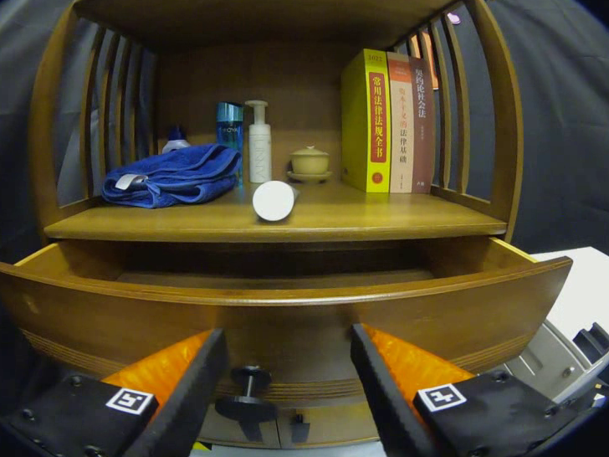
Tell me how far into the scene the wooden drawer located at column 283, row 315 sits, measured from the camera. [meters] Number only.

0.141

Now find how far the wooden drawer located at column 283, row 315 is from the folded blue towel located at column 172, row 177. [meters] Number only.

0.249

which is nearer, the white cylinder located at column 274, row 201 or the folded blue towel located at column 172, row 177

white cylinder

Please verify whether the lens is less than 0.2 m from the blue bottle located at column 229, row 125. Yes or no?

no

